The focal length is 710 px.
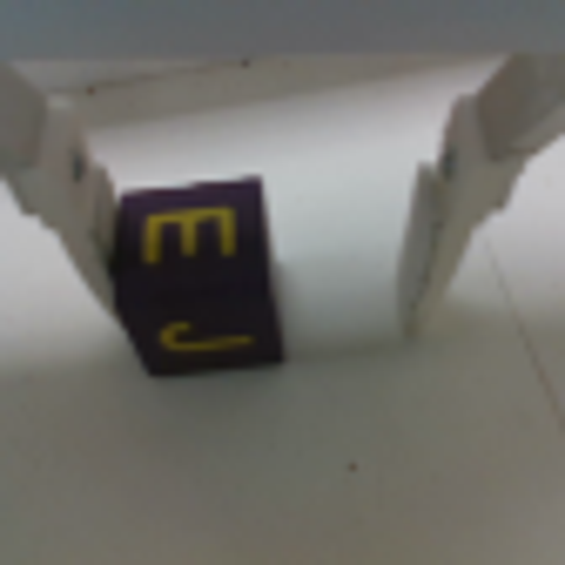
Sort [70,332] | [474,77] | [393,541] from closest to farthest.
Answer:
[393,541] < [70,332] < [474,77]

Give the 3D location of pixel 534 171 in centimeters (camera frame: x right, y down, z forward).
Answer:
(6.9, -3.2, 20.0)

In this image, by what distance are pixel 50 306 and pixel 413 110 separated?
120mm

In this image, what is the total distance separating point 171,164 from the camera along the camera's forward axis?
0.21 metres

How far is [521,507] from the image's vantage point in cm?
14.9

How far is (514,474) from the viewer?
0.501 feet

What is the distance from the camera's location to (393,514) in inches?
5.89

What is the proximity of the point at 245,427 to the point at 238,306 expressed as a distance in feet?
0.11

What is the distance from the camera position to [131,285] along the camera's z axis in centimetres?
14.3

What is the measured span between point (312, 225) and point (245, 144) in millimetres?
38

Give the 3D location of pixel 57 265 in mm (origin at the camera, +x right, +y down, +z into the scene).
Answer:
(-64, -5, 195)

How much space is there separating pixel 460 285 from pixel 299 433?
0.186 ft

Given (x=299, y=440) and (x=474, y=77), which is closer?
(x=299, y=440)

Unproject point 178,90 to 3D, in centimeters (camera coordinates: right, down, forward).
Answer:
(-3.6, -6.3, 23.1)

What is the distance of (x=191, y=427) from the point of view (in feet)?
0.54

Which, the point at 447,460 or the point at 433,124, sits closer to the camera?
the point at 447,460

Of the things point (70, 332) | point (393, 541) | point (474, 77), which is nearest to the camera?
point (393, 541)

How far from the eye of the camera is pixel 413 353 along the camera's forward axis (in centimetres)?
17.1

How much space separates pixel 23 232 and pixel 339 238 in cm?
9.0

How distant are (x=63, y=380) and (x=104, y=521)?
3.8 cm

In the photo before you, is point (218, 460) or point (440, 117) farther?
point (440, 117)

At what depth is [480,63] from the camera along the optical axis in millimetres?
223

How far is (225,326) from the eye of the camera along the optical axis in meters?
0.15
